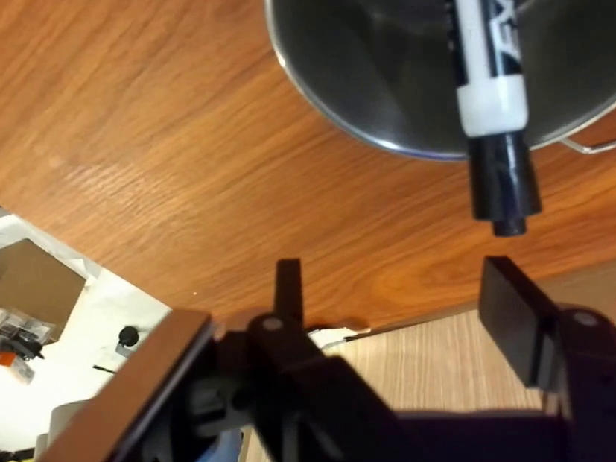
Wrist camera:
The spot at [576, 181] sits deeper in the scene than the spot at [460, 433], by 160 mm.
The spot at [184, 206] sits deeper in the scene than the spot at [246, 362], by 187 mm.
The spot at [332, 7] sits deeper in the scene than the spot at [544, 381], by 42 mm.
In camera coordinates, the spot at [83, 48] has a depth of 234 mm.
